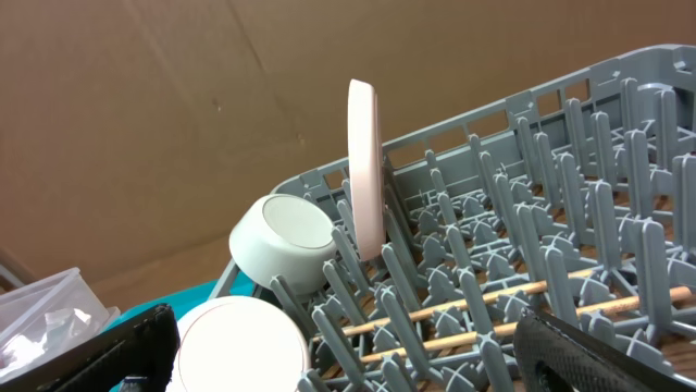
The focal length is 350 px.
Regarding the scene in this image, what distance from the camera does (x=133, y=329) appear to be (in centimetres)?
7.6

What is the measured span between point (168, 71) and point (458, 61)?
458 mm

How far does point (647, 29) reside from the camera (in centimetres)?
48.8

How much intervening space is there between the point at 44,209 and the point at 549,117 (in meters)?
0.94

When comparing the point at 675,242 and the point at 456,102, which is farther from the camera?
the point at 456,102

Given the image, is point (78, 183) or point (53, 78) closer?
point (53, 78)

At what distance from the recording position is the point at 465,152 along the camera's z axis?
1.468ft

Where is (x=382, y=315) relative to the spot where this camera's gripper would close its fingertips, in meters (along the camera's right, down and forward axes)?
(0.036, 0.080, 0.241)

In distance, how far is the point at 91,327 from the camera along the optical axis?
21.72 inches

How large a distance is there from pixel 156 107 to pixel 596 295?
0.65 meters

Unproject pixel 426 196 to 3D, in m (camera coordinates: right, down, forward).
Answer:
(0.110, 0.003, 0.476)

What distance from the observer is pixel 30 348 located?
471mm

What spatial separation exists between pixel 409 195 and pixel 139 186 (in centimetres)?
52.3

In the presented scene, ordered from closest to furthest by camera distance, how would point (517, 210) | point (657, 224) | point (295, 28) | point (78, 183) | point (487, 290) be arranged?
point (657, 224)
point (517, 210)
point (487, 290)
point (295, 28)
point (78, 183)

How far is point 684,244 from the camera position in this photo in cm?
25.4

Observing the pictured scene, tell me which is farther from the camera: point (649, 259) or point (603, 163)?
point (603, 163)

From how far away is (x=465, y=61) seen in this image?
0.53 metres

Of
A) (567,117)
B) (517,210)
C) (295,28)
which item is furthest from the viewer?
(295,28)

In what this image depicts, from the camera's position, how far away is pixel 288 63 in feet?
1.80

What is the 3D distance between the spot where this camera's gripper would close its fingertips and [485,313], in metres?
0.17

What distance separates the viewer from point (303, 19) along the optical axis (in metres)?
0.52

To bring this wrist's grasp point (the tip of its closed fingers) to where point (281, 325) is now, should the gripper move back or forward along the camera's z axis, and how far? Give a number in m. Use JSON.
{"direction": "forward", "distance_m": 0.167}

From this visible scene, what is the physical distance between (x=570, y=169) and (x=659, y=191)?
0.345 ft

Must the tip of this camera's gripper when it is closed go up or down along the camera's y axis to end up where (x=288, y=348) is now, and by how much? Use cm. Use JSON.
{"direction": "down", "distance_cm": 7.4}

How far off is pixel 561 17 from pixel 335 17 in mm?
320

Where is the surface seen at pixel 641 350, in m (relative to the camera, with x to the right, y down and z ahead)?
(0.170, 0.089, 0.200)

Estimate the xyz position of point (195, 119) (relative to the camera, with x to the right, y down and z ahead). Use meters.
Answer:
(-0.256, -0.129, 0.603)
